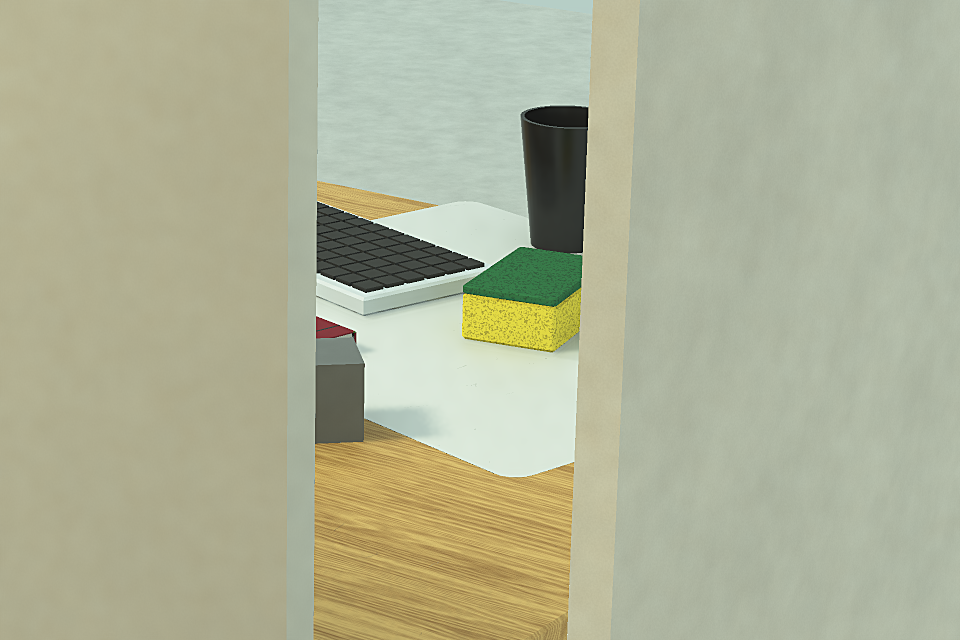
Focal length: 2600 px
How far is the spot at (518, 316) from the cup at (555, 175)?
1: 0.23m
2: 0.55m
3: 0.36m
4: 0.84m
1
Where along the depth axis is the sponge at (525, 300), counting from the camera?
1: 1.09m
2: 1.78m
2
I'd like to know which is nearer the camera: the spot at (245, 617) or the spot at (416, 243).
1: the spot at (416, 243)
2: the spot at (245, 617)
2
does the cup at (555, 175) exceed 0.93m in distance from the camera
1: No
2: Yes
2
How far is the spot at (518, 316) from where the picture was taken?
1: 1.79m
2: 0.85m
1
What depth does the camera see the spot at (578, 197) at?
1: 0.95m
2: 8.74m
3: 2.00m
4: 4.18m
3
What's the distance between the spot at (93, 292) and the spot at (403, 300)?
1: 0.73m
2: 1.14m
1
